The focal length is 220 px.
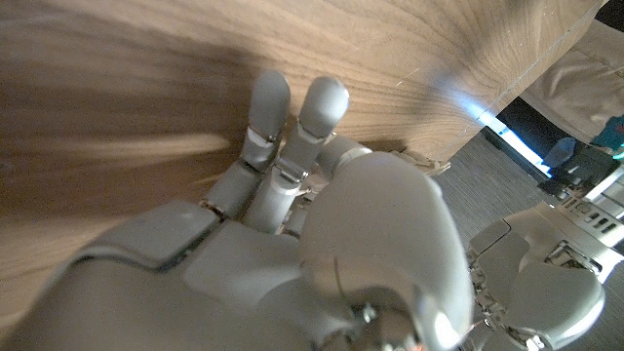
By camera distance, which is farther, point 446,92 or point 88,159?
point 446,92

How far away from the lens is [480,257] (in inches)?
9.38

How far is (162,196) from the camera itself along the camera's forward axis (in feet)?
0.385

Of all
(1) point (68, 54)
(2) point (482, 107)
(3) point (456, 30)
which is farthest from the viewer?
(2) point (482, 107)

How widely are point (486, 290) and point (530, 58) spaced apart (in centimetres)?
35.7

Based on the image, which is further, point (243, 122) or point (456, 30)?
point (456, 30)

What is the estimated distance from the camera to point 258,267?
64 millimetres

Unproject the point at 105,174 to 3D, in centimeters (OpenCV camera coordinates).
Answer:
(-8.8, -0.4, 9.1)

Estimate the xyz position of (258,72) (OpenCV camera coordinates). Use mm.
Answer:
(-26, -46, 97)

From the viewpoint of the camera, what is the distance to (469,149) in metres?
2.015

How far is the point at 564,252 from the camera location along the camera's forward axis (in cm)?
18.4

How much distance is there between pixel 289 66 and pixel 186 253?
0.280 feet

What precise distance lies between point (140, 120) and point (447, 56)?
0.719 ft

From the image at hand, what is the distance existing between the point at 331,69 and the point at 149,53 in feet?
0.273

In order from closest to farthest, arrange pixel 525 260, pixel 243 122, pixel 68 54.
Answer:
pixel 68 54 < pixel 243 122 < pixel 525 260

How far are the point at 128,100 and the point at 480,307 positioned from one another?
308 mm

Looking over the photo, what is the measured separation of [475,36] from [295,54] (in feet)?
0.594

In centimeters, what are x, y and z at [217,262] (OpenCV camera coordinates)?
(-2.8, 2.1, 6.2)

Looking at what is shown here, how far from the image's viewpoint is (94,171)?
0.087 m

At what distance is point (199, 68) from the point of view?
8.2 centimetres

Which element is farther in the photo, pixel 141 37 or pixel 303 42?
pixel 303 42

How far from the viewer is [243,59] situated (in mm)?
89

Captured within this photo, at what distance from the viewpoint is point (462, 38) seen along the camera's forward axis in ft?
0.581
